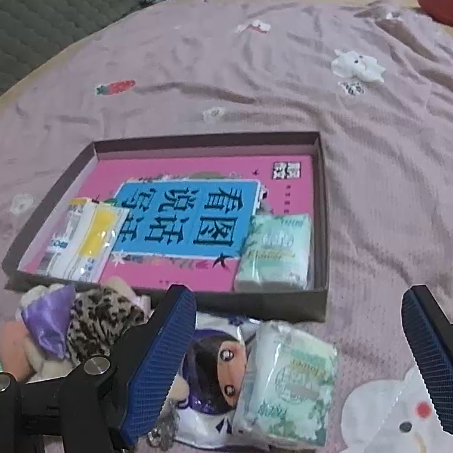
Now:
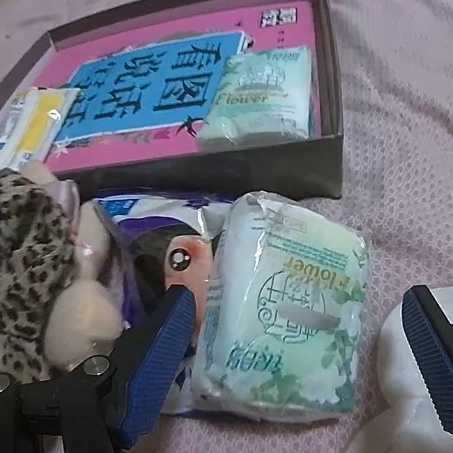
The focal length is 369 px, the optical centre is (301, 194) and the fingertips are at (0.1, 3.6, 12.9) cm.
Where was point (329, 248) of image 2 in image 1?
[316, 354]
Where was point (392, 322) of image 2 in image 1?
[352, 399]
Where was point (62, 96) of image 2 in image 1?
[116, 215]
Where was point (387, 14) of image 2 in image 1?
[369, 176]
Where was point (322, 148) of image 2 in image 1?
[315, 294]
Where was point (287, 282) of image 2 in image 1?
[291, 372]
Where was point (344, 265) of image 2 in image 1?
[323, 364]
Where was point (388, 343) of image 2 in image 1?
[349, 410]
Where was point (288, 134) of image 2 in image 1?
[294, 284]
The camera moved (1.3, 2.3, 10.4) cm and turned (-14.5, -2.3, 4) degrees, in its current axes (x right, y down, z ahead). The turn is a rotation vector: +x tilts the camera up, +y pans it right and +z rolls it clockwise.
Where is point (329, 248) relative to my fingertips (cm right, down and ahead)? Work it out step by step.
In image 1: (316, 354)
Lens distortion: too large to triangulate
Estimated depth ≈ 13.5 cm
Right of the camera = (x - centre x) · depth / focal length = (329 - 301) · 13.5 / 369 = 1.0 cm
Down from the camera = (y - centre y) · depth / focal length = (248 - 194) · 13.5 / 369 = 2.0 cm
From the fingertips = (right, down, depth) - fingertips = (1.0, 2.0, 13.5) - (0.1, 3.6, 12.9) = (0.9, -1.6, 0.6) cm
If I closed now, would that point be between the fingertips? maybe
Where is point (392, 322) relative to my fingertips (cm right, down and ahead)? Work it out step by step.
In image 1: (352, 399)
Lens distortion: too large to triangulate
Estimated depth ≈ 14.0 cm
Right of the camera ≈ 3.7 cm
Down from the camera ≈ 5.2 cm
From the fingertips = (right, down, depth) - fingertips = (3.7, 5.2, 14.0) - (0.1, 3.6, 12.9) = (3.6, 1.6, 1.1) cm
If I closed now, would that point be between the fingertips? maybe
